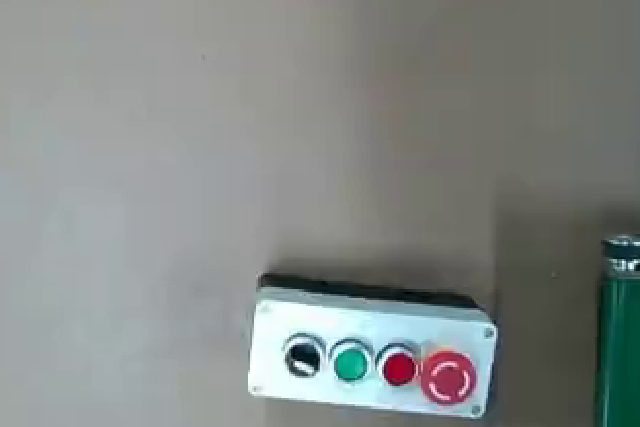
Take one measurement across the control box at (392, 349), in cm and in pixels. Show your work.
True size ≈ 16.8 cm
Edge pixels: (254, 334), (492, 360)
Apparent size = sqrt((492 - 254)^2 + (360 - 334)^2) = 239 px
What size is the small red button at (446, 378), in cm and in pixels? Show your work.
True size ≈ 3.9 cm
Edge pixels: (419, 378), (476, 378)
Apparent size = 476 - 419 = 57 px
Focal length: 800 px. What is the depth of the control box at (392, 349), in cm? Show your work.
Distance = focal length * true size / apparent size = 800 * 16.8 / 239 = 56.2 cm
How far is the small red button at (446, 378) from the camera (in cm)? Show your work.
Distance = focal length * true size / apparent size = 800 * 3.9 / 57 = 54.7 cm
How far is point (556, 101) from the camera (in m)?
0.598
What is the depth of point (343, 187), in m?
0.606
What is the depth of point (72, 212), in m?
0.606
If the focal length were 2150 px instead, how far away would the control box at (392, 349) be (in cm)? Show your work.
Distance = focal length * true size / apparent size = 2150 * 16.8 / 239 = 151.1 cm
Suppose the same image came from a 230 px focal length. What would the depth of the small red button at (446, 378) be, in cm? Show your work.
Distance = focal length * true size / apparent size = 230 * 3.9 / 57 = 15.7 cm
